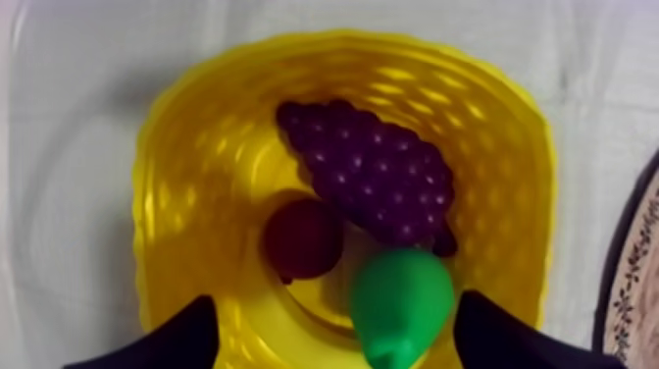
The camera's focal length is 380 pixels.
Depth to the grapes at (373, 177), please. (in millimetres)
221
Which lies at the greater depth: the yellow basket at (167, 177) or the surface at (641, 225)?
surface at (641, 225)
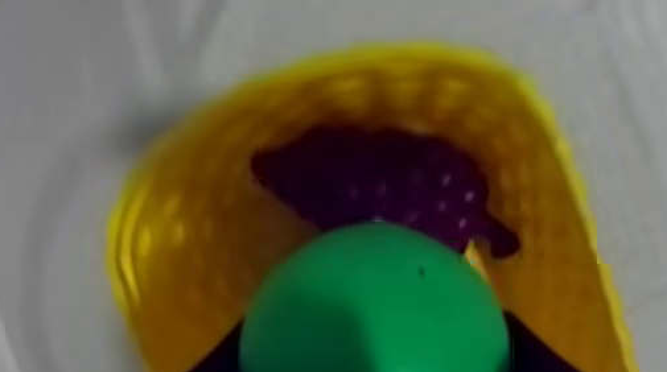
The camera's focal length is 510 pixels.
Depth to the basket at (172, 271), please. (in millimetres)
229
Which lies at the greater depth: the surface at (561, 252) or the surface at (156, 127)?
surface at (156, 127)
